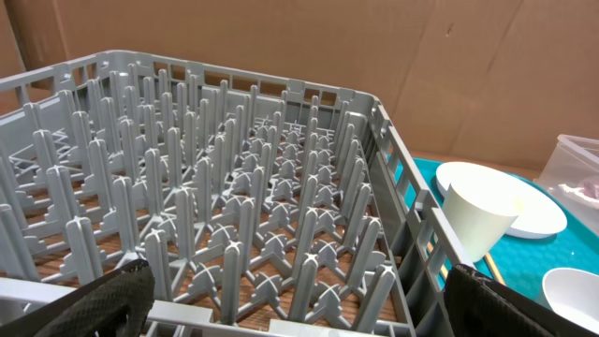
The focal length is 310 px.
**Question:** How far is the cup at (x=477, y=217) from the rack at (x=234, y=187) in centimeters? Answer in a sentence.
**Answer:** The direct distance between the cup at (x=477, y=217) and the rack at (x=234, y=187) works out to 28.0 cm.

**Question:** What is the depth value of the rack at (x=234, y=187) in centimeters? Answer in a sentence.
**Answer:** As far as I can tell, the rack at (x=234, y=187) is 39.2 cm from the camera.

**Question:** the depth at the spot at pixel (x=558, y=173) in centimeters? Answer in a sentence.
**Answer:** The distance between the lens and the spot at pixel (x=558, y=173) is 50.7 cm.

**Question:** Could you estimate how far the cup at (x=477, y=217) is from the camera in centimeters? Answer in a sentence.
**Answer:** The camera sees the cup at (x=477, y=217) at a depth of 30.9 cm.

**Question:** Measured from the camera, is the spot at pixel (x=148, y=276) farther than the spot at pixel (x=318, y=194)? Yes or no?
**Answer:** no

